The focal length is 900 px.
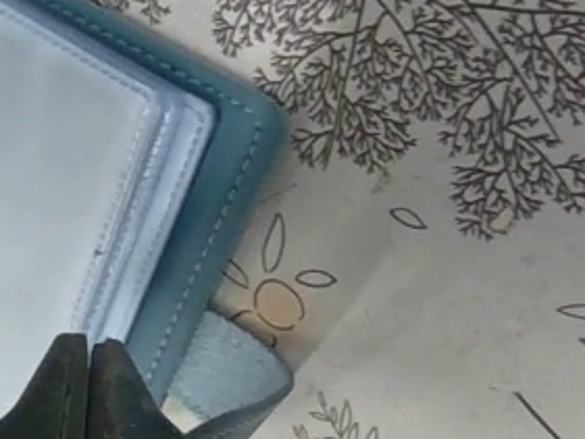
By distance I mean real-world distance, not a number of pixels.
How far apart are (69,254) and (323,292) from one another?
0.046m

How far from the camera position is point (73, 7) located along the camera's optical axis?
15.6cm

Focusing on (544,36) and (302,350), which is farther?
(302,350)

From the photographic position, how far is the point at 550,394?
0.481 ft

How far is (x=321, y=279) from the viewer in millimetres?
156

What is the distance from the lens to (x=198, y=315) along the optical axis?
0.164 metres

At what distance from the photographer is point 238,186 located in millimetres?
153

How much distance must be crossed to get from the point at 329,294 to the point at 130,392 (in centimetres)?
5.1

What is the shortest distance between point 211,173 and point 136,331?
35 millimetres

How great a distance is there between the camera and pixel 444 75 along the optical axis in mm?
139

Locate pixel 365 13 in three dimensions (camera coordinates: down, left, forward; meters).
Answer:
(-0.031, -0.010, 0.141)

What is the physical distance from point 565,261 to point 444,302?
1.9 centimetres

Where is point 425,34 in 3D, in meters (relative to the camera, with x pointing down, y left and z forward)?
(-0.027, -0.018, 0.138)

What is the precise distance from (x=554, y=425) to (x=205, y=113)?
72 mm

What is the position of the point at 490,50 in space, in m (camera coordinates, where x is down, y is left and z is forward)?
(-0.024, -0.027, 0.136)

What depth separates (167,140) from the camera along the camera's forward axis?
149 mm

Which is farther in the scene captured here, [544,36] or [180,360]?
[180,360]

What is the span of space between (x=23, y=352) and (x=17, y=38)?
6.2cm

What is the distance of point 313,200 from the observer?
0.152 meters

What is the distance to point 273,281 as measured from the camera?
160mm
